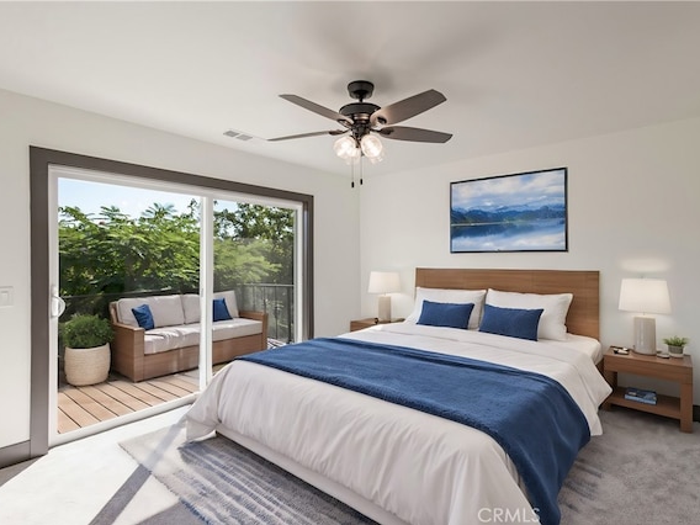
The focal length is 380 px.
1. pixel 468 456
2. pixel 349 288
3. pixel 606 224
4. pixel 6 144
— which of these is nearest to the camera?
pixel 468 456

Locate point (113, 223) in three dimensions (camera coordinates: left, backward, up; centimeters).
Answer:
(197, -325, 32)

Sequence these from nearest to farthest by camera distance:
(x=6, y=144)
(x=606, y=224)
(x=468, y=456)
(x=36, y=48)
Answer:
(x=468, y=456) < (x=36, y=48) < (x=6, y=144) < (x=606, y=224)

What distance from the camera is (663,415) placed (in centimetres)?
297

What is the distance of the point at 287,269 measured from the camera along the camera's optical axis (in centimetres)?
466

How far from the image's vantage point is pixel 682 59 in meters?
2.14

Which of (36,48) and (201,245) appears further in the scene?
(201,245)

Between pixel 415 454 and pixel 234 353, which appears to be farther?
pixel 234 353

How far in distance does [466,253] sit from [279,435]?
117 inches

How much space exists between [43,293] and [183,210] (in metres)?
1.29

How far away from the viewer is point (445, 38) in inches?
77.2

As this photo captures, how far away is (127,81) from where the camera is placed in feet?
8.14

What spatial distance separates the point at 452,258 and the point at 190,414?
123 inches

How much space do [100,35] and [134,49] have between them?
16cm

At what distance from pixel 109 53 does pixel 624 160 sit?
4.00 m

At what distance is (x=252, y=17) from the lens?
5.99 feet

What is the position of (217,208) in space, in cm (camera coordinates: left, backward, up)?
(133, -389, 54)

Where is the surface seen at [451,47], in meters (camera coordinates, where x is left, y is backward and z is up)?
(-0.55, -2.04, 1.16)

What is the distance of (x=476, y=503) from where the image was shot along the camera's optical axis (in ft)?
4.80

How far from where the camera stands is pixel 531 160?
3885 mm

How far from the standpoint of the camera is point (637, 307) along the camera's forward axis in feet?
9.87

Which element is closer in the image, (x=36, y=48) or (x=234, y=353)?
(x=36, y=48)

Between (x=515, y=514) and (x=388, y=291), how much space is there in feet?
10.8
